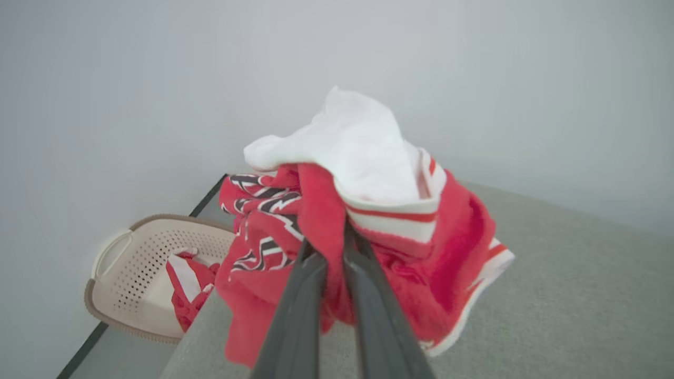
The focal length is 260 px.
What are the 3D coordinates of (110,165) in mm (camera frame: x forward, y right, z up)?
(470, -417, 30)

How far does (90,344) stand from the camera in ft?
1.564

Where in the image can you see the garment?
(379,210)

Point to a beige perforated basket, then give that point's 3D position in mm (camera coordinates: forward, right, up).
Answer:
[131,263], at (531, -426, -172)

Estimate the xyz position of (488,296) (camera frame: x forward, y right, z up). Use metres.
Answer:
(0.272, 0.164, -0.123)

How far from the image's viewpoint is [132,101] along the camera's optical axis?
478 millimetres

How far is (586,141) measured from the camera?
412mm

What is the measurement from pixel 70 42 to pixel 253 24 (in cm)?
27.3

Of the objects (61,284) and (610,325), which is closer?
(610,325)

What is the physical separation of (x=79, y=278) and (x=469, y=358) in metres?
0.635

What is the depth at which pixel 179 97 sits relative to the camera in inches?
22.60

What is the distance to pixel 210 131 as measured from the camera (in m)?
0.695

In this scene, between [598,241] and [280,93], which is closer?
[598,241]

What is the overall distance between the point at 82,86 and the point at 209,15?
237 mm

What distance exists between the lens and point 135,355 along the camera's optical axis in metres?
0.473

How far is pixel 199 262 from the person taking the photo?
61.4 cm

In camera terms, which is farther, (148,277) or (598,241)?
(148,277)

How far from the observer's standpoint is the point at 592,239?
1.089 feet

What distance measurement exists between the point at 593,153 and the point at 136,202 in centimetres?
87.7
